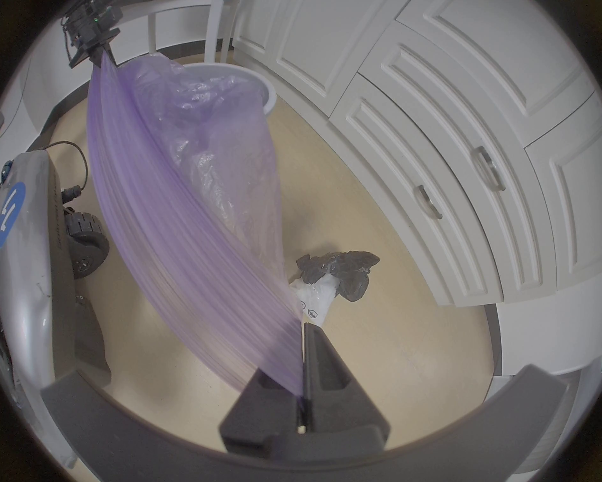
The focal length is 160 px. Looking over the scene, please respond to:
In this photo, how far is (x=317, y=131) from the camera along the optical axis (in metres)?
0.532

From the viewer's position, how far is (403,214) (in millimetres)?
456

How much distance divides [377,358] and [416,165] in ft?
1.801

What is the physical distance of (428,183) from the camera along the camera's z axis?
1.139ft

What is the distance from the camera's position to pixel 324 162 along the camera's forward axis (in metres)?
0.507

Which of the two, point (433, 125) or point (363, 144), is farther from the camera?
point (363, 144)

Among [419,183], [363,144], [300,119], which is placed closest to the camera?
[419,183]

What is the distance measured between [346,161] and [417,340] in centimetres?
70.6

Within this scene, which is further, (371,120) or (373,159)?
(373,159)

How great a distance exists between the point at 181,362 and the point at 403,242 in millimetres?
688

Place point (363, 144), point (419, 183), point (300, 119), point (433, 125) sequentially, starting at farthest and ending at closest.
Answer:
point (300, 119) > point (363, 144) > point (419, 183) > point (433, 125)

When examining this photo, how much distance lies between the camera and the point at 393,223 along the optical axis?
51.0 cm

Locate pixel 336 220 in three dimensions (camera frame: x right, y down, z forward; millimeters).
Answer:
(100, -57, 460)

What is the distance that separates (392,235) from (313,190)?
1.062 ft

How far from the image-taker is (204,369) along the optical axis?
0.240 meters

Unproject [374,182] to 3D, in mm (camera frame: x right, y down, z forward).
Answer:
(234, -186, 483)

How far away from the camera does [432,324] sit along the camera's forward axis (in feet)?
1.753

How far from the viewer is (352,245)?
460mm

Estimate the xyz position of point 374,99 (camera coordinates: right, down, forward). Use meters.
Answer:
(0.191, -0.366, 0.321)

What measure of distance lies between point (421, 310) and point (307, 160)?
684 mm

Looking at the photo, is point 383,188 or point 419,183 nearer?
point 419,183

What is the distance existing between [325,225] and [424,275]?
41.9 cm

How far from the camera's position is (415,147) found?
32.5cm
